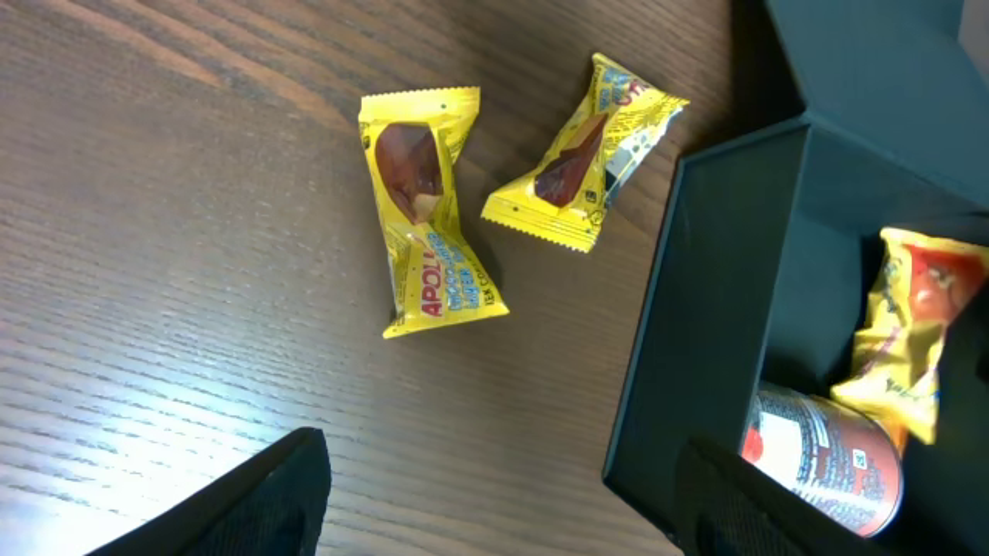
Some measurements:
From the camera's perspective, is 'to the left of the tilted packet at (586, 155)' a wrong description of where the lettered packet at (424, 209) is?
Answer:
no
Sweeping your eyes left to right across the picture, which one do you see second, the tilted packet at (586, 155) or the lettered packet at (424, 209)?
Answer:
the tilted packet
